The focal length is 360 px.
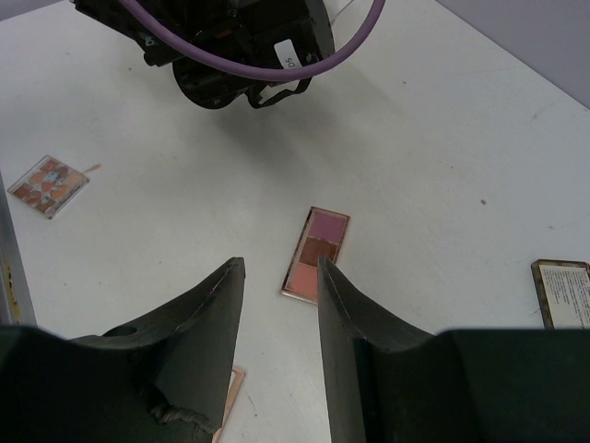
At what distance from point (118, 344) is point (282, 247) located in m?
0.333

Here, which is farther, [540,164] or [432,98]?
[432,98]

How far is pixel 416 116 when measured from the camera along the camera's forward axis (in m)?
0.474

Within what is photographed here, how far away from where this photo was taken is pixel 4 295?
1.258 feet

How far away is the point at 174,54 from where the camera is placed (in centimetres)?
24.4

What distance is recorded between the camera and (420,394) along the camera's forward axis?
0.130 ft

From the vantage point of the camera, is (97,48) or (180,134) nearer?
(180,134)

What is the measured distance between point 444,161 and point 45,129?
53.3cm

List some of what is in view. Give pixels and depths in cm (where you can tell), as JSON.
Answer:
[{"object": "dark-edged palette", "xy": [562, 293], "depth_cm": 34.5}, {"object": "multi-shade palette", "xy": [49, 185], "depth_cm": 44.5}, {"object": "pink palette", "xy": [315, 252]}]

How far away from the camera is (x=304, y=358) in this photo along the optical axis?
338 mm

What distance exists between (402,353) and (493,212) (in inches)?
16.48

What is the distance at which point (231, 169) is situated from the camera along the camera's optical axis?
0.446 m

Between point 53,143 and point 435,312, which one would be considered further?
point 53,143

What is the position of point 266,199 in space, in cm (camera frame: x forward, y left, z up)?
(42.3, 3.3, 3.2)

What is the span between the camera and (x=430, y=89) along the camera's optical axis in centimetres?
49.8

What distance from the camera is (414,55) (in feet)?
1.744

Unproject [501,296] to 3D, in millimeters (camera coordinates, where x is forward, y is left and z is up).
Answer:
(357, -206, -70)

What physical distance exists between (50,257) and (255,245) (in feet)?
0.758
